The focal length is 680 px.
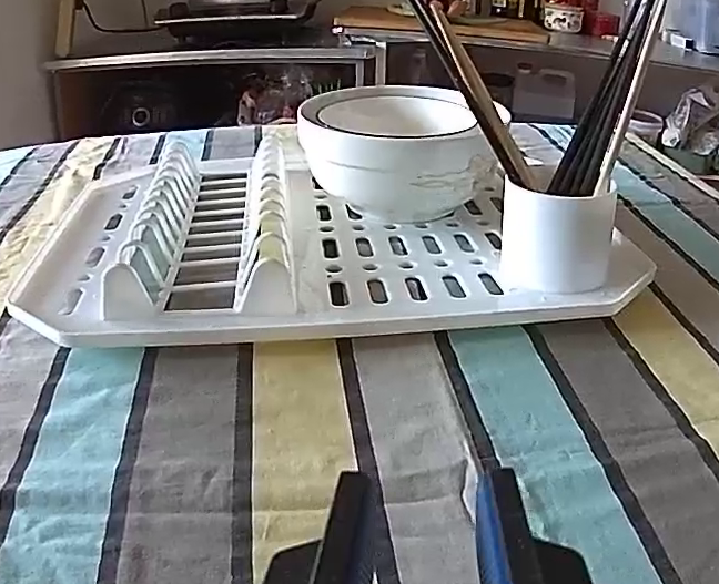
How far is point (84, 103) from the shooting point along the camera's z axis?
1.497 metres

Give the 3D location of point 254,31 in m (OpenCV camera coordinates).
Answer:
(-0.226, -0.543, 1.346)

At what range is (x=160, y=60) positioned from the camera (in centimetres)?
132.0

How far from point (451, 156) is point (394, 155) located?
37 mm

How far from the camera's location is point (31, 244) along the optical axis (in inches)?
18.75

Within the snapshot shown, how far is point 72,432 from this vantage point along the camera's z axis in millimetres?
292

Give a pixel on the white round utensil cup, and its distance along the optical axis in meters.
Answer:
(560, 235), 0.371 meters

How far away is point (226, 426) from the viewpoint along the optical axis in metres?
0.301

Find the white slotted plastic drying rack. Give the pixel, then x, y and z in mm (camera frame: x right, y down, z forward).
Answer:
[386, 283], at (16, -5, 406)

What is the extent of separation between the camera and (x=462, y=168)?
0.443 m

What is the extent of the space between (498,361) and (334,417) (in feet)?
0.305

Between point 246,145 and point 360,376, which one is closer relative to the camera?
point 360,376

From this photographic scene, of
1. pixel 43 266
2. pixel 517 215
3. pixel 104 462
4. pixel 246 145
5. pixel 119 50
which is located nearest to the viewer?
pixel 104 462

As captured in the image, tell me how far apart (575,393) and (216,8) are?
1292 millimetres

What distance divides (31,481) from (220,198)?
313 millimetres

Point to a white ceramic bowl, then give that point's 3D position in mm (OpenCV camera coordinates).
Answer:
[392, 151], at (20, -89, 426)

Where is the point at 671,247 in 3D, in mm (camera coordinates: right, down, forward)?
(236, -35, 481)

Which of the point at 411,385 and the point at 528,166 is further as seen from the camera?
the point at 528,166

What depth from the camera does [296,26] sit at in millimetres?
1387

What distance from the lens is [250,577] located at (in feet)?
0.742
